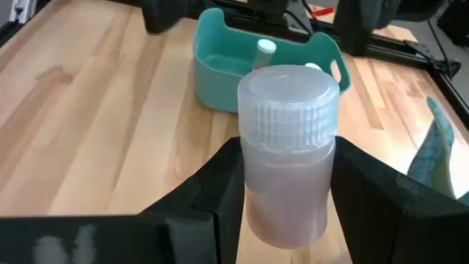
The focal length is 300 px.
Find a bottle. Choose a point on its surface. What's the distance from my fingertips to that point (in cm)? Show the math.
Where the fingertips would meet: pixel (292, 153), depth ≈ 10.9 cm
Bottle: pixel (288, 94), depth ≈ 8.4 cm
Ahead = object depth - fingertip depth = 8.4 - 10.9 = -2.5 cm
Right of the fingertips ≈ -0.4 cm
Down from the fingertips ≈ -2.1 cm
Distance = √(ahead² + right² + down²) = √((-2.5)² + (-0.4)² + (-2.1)²) = 3.3 cm
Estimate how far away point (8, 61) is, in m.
0.36
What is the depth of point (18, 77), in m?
0.34
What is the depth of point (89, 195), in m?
0.27
